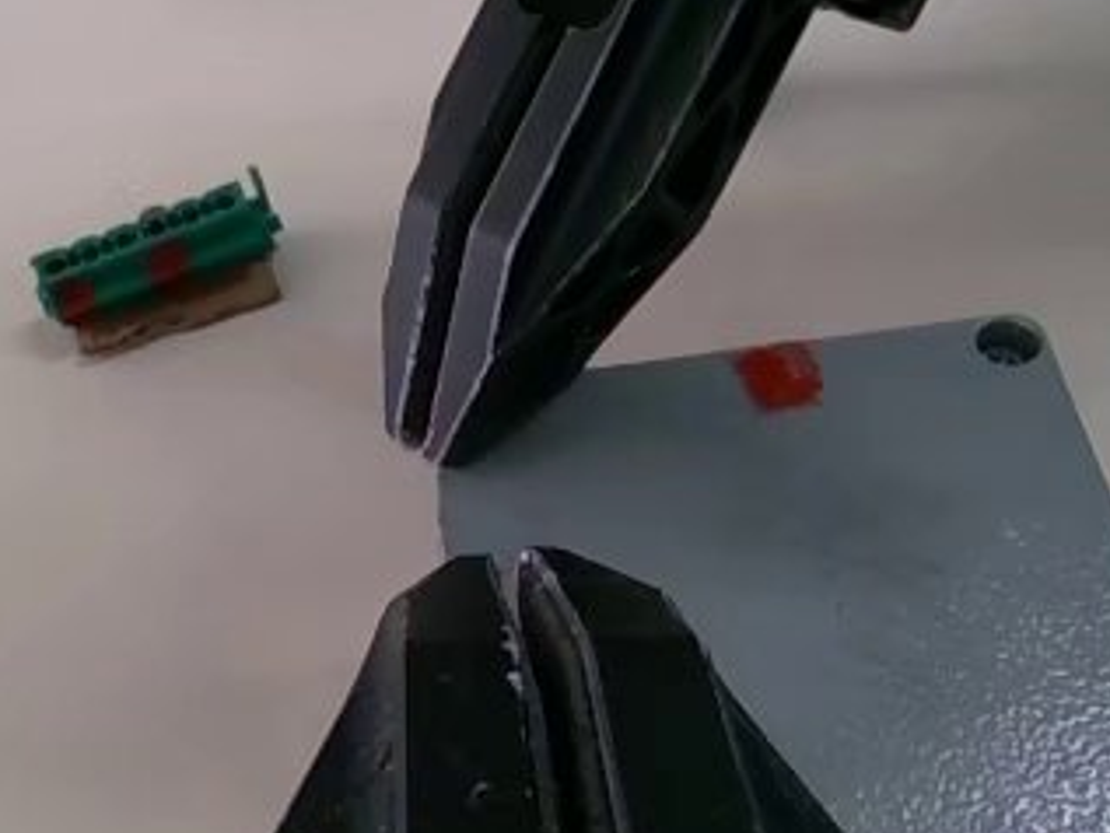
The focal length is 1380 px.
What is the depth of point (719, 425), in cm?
16.5
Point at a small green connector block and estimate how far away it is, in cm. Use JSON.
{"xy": [208, 236], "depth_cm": 27.0}
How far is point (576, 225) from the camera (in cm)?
14.9
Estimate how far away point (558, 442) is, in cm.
16.7
